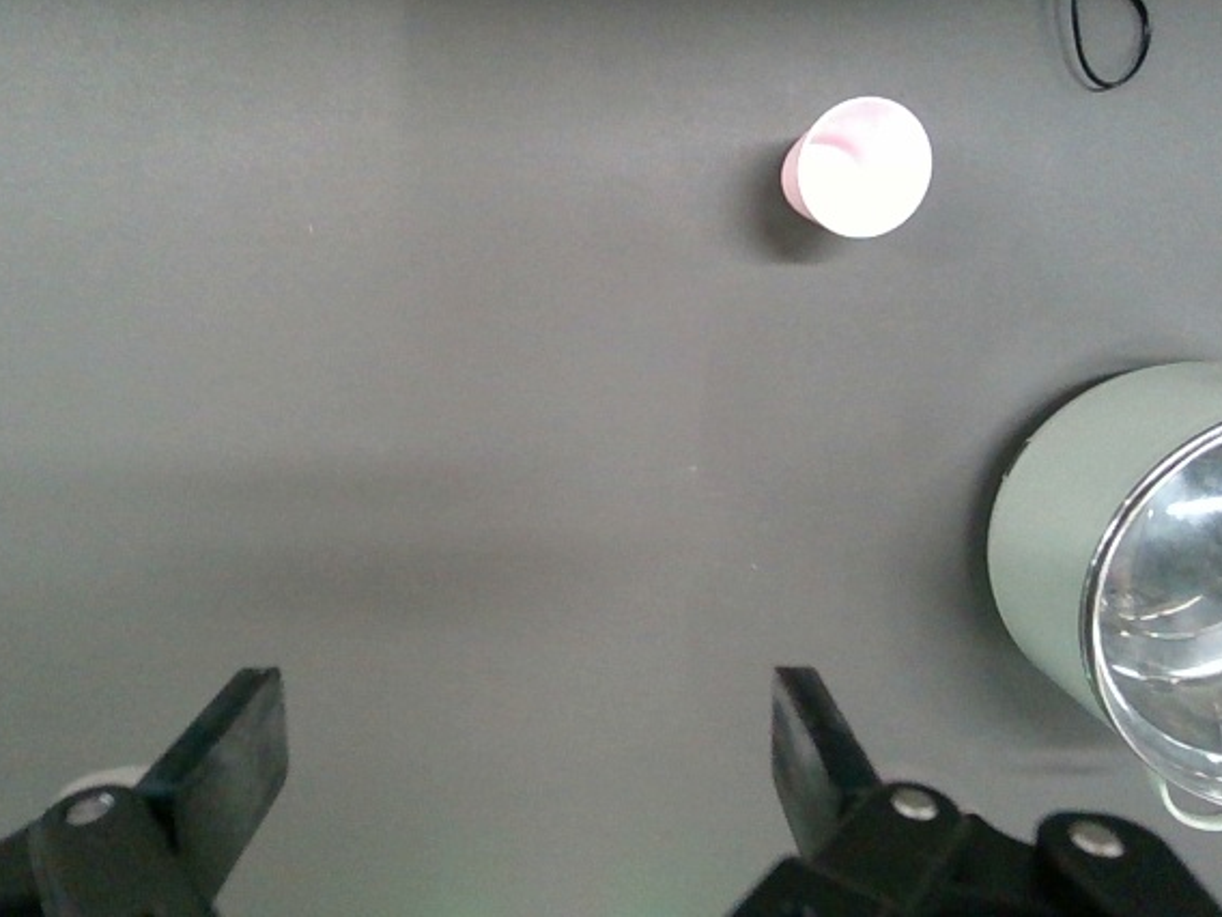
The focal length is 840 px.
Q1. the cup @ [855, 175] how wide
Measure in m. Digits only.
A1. 0.078

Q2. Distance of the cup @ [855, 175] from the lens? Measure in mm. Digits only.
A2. 510

